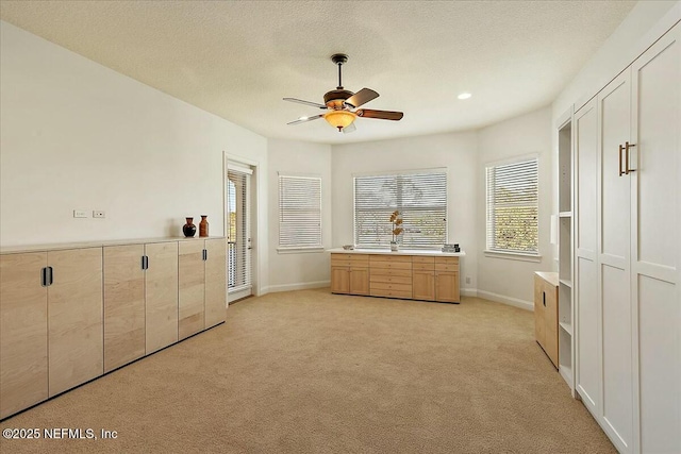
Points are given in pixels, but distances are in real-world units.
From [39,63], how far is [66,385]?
2695 mm

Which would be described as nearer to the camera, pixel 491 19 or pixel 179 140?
pixel 491 19

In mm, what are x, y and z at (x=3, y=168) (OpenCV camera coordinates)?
(-2650, -460, 2650)

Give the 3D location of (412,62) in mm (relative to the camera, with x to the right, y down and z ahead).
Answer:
(710, -1631, 3332)

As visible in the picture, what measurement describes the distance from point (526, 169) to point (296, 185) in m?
4.01

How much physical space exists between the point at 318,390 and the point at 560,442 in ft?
5.39

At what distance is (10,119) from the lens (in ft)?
8.84

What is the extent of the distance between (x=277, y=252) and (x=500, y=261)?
3959mm

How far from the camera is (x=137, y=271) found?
3.29 metres

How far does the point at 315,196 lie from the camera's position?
6.86 meters

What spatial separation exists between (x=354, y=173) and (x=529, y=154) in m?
3.11

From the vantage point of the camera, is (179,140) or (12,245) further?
(179,140)

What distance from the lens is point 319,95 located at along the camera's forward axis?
4.16m

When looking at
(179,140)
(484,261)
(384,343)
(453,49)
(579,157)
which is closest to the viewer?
(579,157)

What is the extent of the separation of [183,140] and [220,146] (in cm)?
76

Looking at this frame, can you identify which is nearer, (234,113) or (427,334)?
(427,334)

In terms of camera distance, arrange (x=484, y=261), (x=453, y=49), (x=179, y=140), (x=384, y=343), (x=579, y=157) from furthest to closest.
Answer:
(x=484, y=261)
(x=179, y=140)
(x=384, y=343)
(x=453, y=49)
(x=579, y=157)

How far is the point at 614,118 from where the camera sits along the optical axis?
1962mm

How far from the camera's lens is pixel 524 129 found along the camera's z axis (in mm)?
5078

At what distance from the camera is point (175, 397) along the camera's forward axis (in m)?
2.60

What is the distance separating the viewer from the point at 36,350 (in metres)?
2.46

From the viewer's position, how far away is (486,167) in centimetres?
573

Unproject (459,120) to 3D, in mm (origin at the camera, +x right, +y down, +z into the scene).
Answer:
(1882, -1688, 5344)
